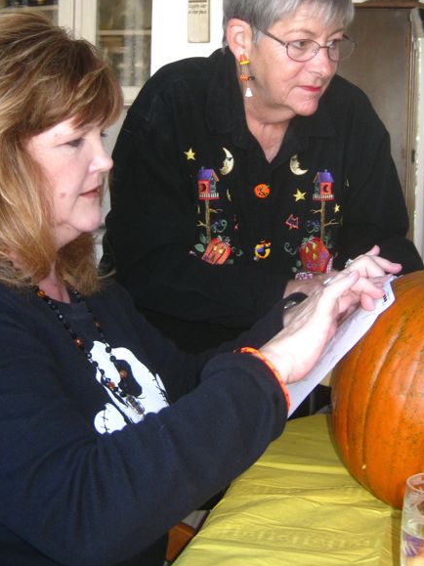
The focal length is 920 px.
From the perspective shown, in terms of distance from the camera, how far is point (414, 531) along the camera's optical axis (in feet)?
2.45

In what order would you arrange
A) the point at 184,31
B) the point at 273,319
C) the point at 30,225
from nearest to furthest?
1. the point at 30,225
2. the point at 273,319
3. the point at 184,31

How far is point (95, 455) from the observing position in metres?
0.85

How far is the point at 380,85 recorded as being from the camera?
3.64 meters

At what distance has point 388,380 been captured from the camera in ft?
3.70

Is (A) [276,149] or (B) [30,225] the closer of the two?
(B) [30,225]

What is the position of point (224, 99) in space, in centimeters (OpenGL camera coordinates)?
(2, 34, -167)

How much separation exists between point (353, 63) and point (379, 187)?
200cm

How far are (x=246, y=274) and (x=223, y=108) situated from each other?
0.33 metres

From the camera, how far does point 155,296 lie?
162cm

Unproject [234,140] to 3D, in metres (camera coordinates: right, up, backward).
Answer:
(0.04, 0.26, -1.66)

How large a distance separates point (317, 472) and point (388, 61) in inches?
104

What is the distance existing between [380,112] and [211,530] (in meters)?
2.90

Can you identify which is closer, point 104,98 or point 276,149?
point 104,98

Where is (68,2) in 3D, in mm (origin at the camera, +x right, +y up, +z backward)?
(-548, 1073, -3465)

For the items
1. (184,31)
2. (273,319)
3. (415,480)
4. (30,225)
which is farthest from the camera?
(184,31)

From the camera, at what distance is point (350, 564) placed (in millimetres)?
975

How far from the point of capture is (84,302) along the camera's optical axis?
1.25 m

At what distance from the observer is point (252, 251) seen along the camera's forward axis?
5.54 ft

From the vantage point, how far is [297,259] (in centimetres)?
172

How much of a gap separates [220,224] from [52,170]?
0.67 metres

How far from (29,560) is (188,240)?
801mm

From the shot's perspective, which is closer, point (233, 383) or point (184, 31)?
point (233, 383)
